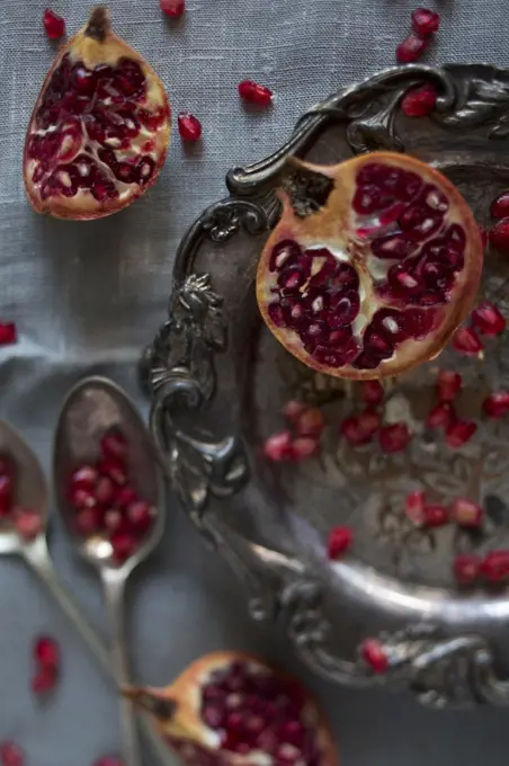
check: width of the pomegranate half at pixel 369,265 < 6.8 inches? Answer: Yep
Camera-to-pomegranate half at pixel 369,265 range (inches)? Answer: 16.8 inches
